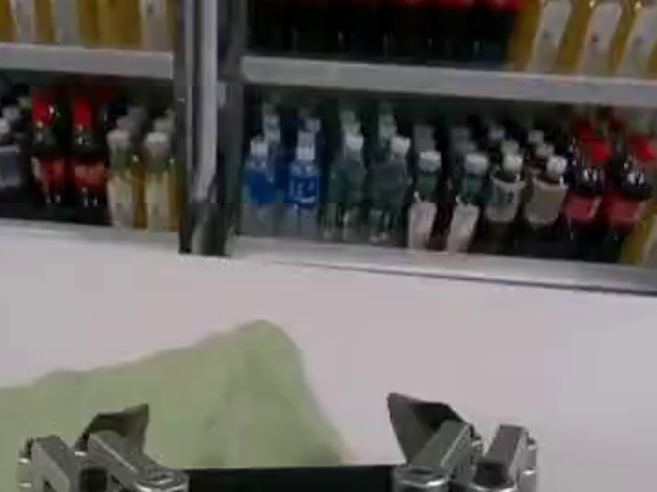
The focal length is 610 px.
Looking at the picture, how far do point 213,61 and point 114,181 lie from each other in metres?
0.324

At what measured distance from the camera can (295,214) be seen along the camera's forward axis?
112.2 centimetres

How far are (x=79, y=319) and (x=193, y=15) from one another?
68.0 cm

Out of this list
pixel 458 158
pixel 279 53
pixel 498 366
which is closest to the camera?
pixel 498 366

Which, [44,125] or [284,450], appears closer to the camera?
[284,450]

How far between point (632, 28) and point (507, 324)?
33.28 inches

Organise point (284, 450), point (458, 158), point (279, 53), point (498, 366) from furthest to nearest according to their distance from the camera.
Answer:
point (458, 158) → point (279, 53) → point (498, 366) → point (284, 450)

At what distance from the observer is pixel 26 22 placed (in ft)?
3.155

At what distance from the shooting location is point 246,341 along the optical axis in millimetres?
297

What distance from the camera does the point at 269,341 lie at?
0.980 ft

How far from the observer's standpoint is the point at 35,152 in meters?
1.054

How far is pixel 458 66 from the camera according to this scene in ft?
3.350

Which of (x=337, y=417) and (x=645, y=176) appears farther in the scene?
(x=645, y=176)

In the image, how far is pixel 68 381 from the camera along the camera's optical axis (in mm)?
258

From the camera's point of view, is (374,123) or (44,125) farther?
(374,123)

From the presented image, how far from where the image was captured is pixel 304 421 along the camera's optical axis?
0.841ft

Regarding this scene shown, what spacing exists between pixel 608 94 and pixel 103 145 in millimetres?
849

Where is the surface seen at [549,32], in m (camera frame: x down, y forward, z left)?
(-0.329, 1.004, -0.338)

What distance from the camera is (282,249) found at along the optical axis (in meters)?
1.114

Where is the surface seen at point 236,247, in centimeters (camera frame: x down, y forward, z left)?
(0.4, 109.8, 16.9)

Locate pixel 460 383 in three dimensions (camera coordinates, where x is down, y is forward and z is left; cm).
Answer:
(6.5, 29.1, -6.1)

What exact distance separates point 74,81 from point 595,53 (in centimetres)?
92.6

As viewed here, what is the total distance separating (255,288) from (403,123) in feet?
3.093
